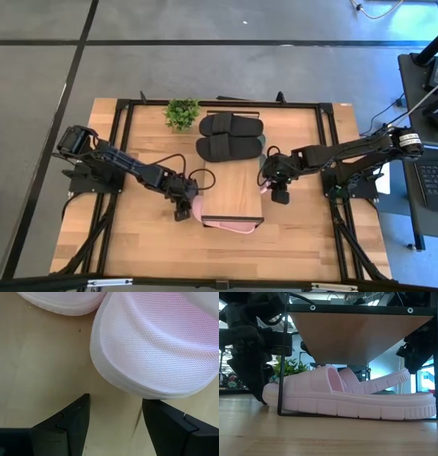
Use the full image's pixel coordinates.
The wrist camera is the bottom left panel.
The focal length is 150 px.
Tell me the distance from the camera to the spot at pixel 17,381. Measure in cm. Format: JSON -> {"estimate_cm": 9.4}
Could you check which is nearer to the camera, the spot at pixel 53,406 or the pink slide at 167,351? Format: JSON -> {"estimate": "pink slide at 167,351"}
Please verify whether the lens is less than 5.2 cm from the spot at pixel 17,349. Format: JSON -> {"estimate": false}
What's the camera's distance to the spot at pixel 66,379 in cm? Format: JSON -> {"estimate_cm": 10.3}
